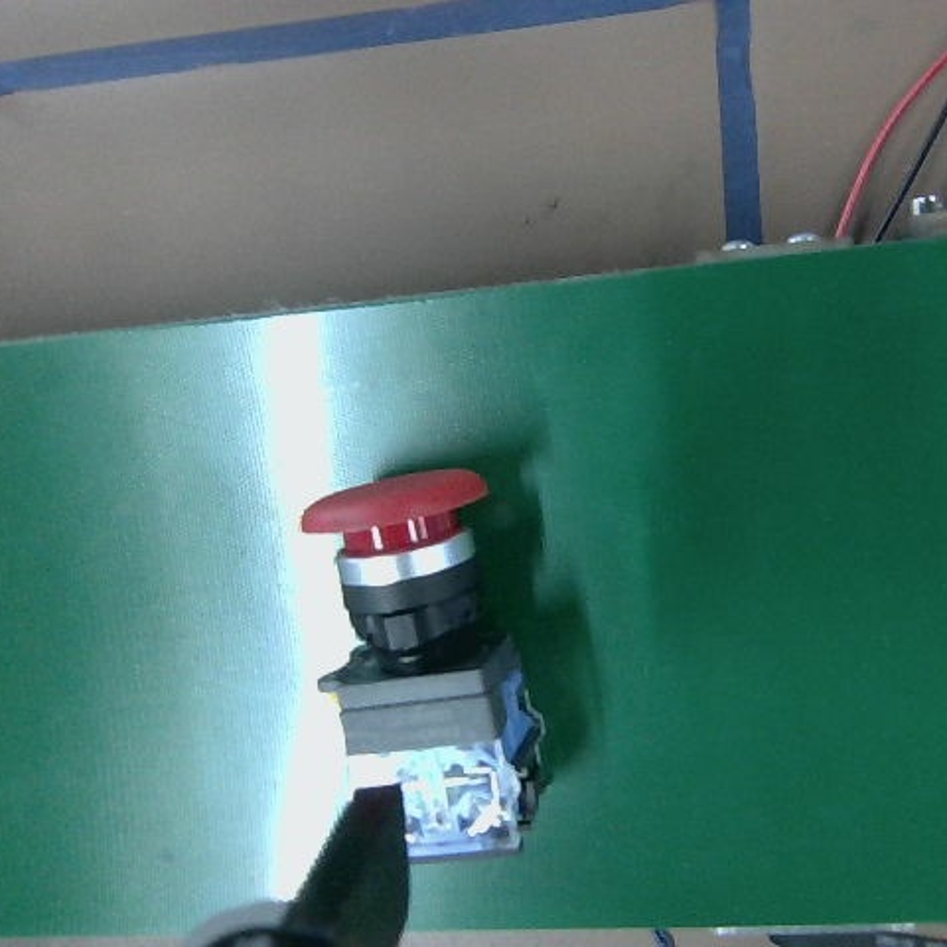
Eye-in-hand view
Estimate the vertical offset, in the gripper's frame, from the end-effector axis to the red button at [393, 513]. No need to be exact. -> 5 centimeters up.
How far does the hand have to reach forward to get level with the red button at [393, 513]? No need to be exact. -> 3 centimeters forward.
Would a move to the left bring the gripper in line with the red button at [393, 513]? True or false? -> true
